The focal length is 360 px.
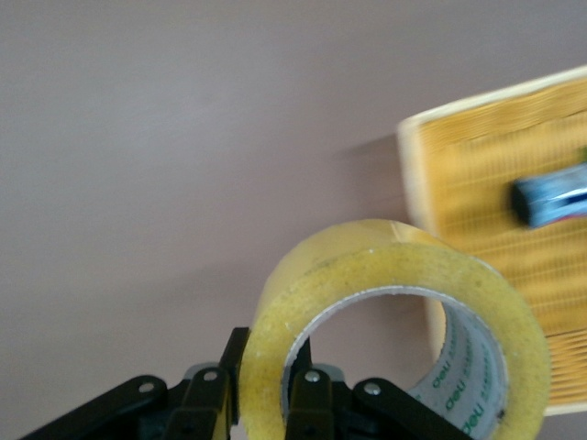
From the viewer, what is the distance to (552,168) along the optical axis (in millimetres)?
331

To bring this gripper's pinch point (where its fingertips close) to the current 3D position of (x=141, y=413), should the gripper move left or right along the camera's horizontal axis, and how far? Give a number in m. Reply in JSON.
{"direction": "left", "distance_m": 0.034}

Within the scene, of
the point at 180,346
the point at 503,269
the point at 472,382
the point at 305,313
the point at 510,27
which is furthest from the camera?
the point at 180,346

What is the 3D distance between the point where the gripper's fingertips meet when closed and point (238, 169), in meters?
0.21

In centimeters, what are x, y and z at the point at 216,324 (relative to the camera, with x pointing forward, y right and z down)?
(36.8, -8.2, 10.8)

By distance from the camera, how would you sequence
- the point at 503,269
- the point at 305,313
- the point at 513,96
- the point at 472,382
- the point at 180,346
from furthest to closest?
the point at 180,346, the point at 503,269, the point at 513,96, the point at 472,382, the point at 305,313

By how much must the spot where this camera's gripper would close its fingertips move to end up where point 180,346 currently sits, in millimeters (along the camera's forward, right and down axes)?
(210, -111, 73)

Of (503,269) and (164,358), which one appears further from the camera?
(164,358)

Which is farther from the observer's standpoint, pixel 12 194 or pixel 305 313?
pixel 12 194

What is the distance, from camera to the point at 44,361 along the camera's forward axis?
0.38 m

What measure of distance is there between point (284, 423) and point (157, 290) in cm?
27.5

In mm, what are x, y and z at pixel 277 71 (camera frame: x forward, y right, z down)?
(324, -17, -138)

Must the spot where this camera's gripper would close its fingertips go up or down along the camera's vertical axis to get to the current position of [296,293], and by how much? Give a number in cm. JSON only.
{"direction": "up", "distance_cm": 3.6}

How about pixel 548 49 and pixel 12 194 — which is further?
pixel 12 194

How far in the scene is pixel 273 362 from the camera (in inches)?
4.83

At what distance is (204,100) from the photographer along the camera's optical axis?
330mm

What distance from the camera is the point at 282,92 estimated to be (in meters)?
0.33

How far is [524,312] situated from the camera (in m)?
0.12

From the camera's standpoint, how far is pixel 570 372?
1.078ft

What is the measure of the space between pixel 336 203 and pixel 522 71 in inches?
8.15

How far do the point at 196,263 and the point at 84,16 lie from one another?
250 millimetres

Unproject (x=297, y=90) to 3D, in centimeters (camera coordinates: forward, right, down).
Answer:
(32.7, 0.2, -12.1)

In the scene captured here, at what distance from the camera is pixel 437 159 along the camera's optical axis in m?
0.33

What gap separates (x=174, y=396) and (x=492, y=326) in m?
0.11

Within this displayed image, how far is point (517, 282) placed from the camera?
35.1cm

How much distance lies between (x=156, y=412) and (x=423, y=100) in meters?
0.32

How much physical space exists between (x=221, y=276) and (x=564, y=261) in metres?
0.34
